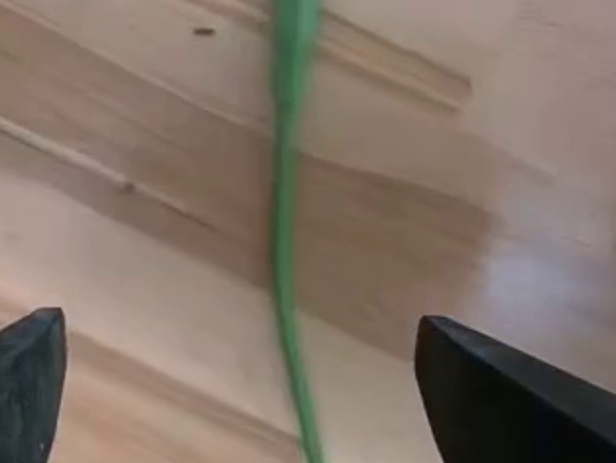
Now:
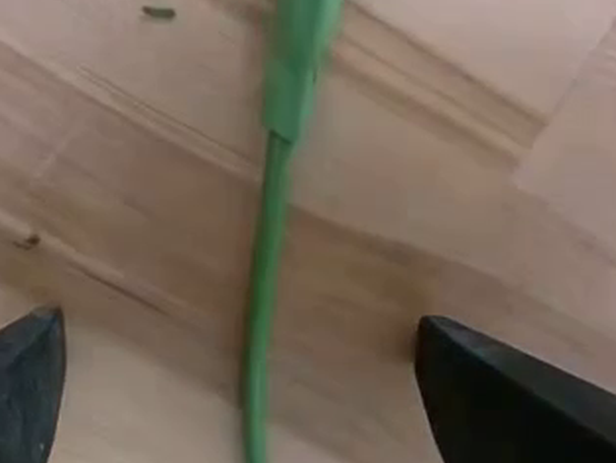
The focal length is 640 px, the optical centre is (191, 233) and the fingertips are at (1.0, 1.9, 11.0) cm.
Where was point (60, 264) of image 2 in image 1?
[147, 202]
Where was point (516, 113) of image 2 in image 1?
[450, 77]
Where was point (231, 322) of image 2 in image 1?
[263, 235]
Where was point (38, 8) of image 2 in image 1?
[129, 37]
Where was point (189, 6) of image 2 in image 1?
[222, 26]
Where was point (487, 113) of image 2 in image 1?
[428, 78]
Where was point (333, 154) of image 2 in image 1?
[324, 116]
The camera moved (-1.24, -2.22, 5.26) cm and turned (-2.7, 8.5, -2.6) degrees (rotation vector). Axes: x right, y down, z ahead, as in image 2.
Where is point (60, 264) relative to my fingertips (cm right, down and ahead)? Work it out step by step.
Same point in image 1: (147, 202)
Lens distortion: small
With the camera's turn undone = (147, 202) rotated by (2.7, -8.5, 2.6) degrees = (52, 166)
Disparity in y = 166 - 264 = -98 px
Pixels from centre = 166 - 233 = -67 px
Depth = (focal length * move down - pixels from centre * move ahead) / disparity = (640 * (-2.22) - (-67) * 5.26) / (-98) = (-1420.8 - (-352.42)) / (-98) = -1068.38 / (-98) = 10.9 cm
Right of the camera = (x - centre x) * depth / focal length = (60 - 191) * 10.9 / 640 = -2.2 cm
Down from the camera = (y - centre y) * depth / focal length = (264 - 233) * 10.9 / 640 = 0.5 cm
From the fingertips = (right, down, depth) - fingertips = (-2.2, 0.5, 10.9) - (1.0, 1.9, 11.0) = (-3.2, -1.4, -0.1) cm
Between the fingers? maybe
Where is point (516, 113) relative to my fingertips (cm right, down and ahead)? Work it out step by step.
Same point in image 1: (450, 77)
Lens distortion: small
With the camera's turn undone = (450, 77) rotated by (2.7, -8.5, 2.6) degrees = (355, 62)
Disparity in x = 355 - 516 = -161 px
Pixels from centre = 355 - 191 = 164 px
Depth = (focal length * move right - pixels from centre * move ahead) / disparity = (640 * (-1.24) - 164 * 5.26) / (-161) = (-793.6 - 862.64) / (-161) = -1656.24 / (-161) = 10.3 cm
Right of the camera = (x - centre x) * depth / focal length = (516 - 191) * 10.3 / 640 = 5.2 cm
Down from the camera = (y - centre y) * depth / focal length = (113 - 233) * 10.3 / 640 = -1.9 cm
From the fingertips = (right, down, depth) - fingertips = (5.2, -1.9, 10.3) - (1.0, 1.9, 11.0) = (4.2, -3.8, -0.7) cm
Between the fingers? no
